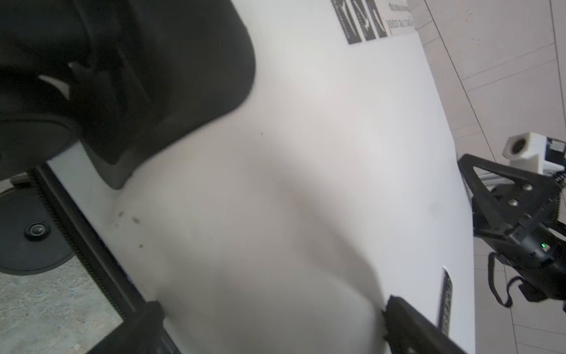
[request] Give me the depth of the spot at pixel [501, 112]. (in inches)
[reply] 23.1 inches or so.
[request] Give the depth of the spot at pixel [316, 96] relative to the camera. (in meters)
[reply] Roughly 0.094 meters.
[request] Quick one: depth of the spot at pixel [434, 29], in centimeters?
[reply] 47.4 centimeters.
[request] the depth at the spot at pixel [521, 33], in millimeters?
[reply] Somewhere near 446 millimeters.
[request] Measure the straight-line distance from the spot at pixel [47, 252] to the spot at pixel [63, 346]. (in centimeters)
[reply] It's about 7.3 centimeters.
